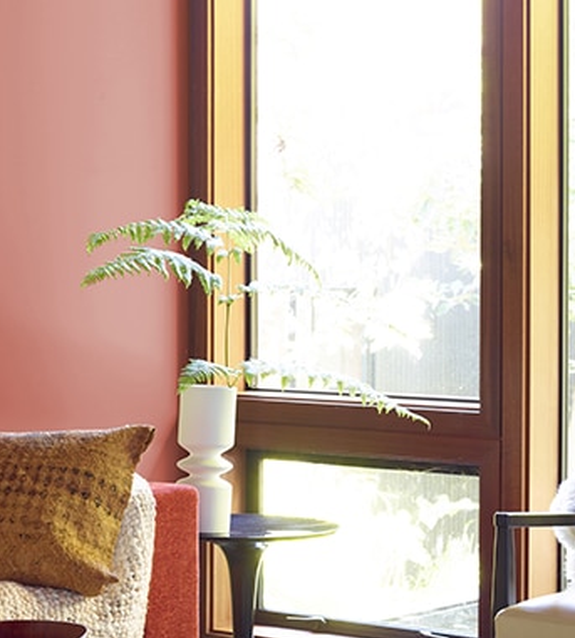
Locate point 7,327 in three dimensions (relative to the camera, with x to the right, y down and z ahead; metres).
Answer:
(-0.75, 0.02, 4.99)

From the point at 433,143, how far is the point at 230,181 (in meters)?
0.66

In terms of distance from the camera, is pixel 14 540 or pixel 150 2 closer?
pixel 14 540

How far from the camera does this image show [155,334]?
5.49 m

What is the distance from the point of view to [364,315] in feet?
17.8

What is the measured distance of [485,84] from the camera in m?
5.13

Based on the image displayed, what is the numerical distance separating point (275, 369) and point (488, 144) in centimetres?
86

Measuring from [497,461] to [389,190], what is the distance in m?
0.86

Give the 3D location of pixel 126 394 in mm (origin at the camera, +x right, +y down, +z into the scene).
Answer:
(-466, 219, 5386)

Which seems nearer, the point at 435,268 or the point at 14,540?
the point at 14,540

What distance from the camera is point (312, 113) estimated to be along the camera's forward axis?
219 inches

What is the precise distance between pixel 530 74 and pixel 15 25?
4.59ft

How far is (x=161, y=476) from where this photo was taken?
216 inches

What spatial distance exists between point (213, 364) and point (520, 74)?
1.15 meters

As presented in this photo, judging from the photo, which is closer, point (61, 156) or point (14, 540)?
point (14, 540)

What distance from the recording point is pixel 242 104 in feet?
18.7

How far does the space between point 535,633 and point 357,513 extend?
144 cm

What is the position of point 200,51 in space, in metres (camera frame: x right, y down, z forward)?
(-0.26, -0.81, 5.58)

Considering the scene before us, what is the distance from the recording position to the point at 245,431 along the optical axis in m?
5.59

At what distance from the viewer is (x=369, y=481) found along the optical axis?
17.7ft

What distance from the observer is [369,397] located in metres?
5.05
